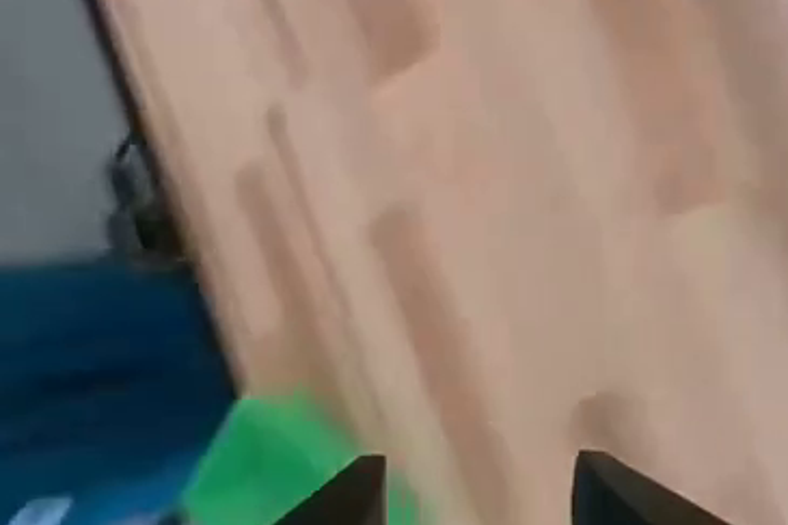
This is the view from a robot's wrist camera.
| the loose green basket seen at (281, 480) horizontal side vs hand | Left. |
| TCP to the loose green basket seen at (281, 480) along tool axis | 34.6 cm. |
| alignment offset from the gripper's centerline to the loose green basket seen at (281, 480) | Left: 10.7 cm, then down: 19.8 cm. |
